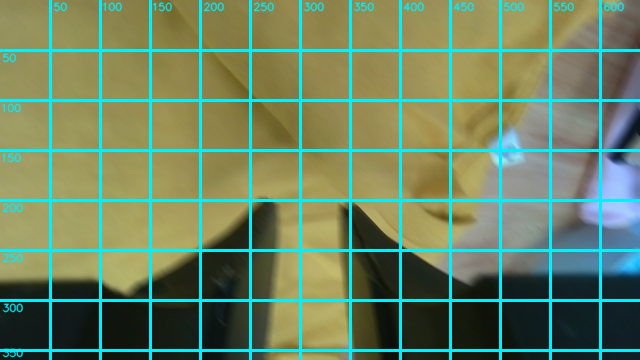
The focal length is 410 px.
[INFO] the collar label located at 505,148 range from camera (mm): 210
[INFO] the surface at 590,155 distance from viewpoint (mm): 303
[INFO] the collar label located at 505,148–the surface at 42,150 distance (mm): 201
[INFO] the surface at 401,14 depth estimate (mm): 154
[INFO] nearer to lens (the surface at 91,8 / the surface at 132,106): surface at 91,8
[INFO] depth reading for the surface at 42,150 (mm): 129
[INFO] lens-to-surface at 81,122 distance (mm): 129
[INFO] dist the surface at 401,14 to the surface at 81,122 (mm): 120
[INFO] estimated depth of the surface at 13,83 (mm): 114
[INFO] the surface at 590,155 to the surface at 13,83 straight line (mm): 344
